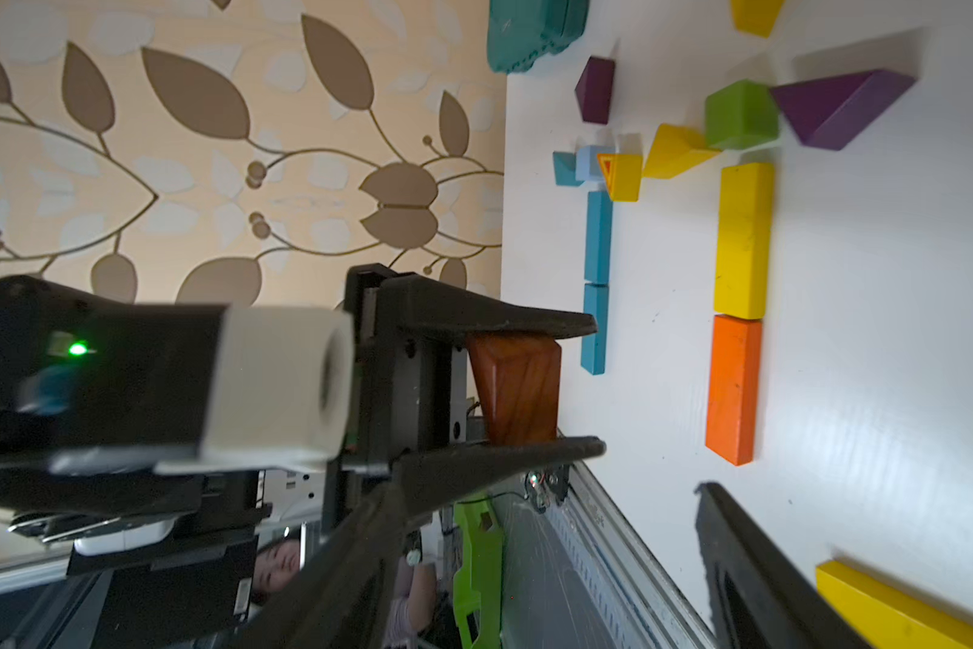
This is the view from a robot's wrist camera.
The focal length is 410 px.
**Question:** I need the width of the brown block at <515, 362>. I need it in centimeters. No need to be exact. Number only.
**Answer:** 3

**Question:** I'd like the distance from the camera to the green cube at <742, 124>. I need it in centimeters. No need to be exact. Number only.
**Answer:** 24

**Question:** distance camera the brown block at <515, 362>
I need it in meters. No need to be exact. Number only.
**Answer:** 0.16

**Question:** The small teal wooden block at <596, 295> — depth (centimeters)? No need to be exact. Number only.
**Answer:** 41

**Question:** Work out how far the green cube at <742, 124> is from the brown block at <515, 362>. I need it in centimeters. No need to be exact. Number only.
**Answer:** 18

